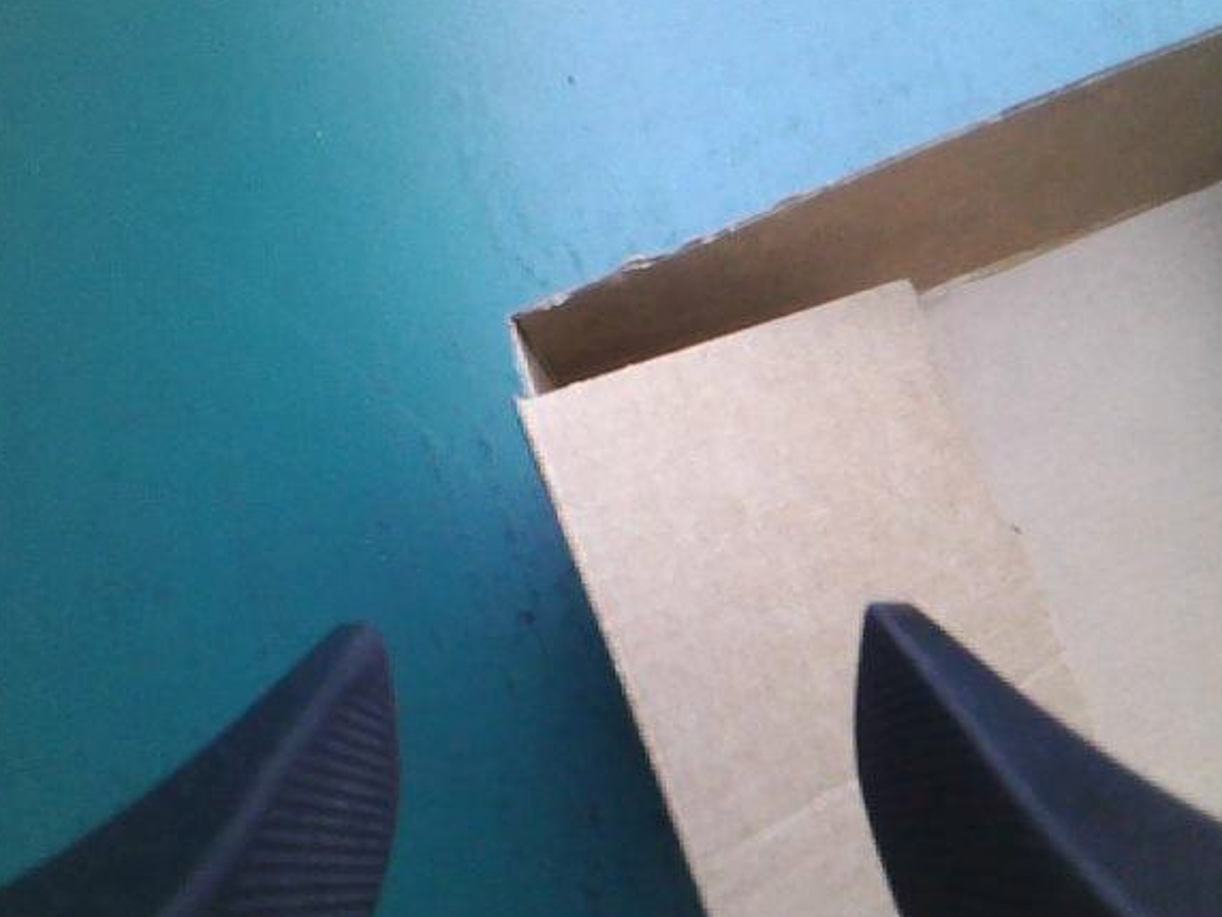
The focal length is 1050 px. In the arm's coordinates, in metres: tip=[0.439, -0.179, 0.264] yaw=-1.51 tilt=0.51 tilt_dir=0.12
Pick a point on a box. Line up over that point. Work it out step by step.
Box: pixel (985, 385)
Going straight down, the gripper lands at: (637, 641)
Error right in the picture ≈ 0.102 m
Error up in the picture ≈ 0.065 m
Picture right, in the arm's axes = (cos(yaw), sin(yaw)) = (cos(-1.51), sin(-1.51)) = (0.061, -0.998)
Picture up, in the arm's axes = (-sin(yaw), cos(yaw)) = (0.998, 0.061)
Move = error right · picture right + error up · picture up = 0.102 · (0.061, -0.998) + 0.065 · (0.998, 0.061) = (0.071, -0.098) m
New position = tip + move = (0.439, -0.179) + (0.071, -0.098) = (0.510, -0.277) m
Distance to move = √(0.071² + (-0.098)²) = 0.121 m
Lined up before moving (within 0.02 m)? 0.121 ≥ 0.02, so no
